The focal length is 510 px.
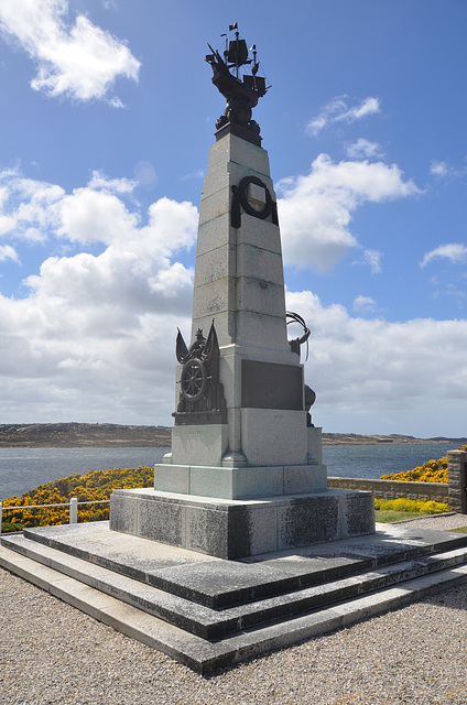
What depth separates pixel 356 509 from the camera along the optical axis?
844cm

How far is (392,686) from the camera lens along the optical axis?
13.4 ft

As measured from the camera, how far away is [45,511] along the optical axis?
12.8 metres

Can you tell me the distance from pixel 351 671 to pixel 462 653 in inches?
46.6

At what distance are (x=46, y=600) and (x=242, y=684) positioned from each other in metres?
3.44

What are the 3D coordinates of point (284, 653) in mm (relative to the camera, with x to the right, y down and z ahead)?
(469, 2761, 4668)

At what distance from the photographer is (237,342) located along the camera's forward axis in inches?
340

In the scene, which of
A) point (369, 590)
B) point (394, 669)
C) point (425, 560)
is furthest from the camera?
point (425, 560)

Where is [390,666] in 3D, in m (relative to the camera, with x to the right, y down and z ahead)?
(1.36, 2.73, 4.43)

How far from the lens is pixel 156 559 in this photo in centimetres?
681

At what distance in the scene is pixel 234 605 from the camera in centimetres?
530

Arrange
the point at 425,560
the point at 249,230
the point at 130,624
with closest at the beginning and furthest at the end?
the point at 130,624
the point at 425,560
the point at 249,230

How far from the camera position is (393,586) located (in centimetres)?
655

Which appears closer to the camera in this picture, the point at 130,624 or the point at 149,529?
the point at 130,624

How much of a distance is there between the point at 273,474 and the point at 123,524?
9.39ft

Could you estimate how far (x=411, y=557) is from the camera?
293 inches

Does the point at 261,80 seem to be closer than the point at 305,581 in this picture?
No

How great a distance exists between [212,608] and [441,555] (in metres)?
4.27

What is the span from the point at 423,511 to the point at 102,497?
9.22 meters

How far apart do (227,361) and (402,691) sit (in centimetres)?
518

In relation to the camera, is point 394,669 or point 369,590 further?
point 369,590

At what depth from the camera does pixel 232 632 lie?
4922 mm

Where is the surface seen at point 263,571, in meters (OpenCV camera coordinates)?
(0.36, 2.62, 6.11)
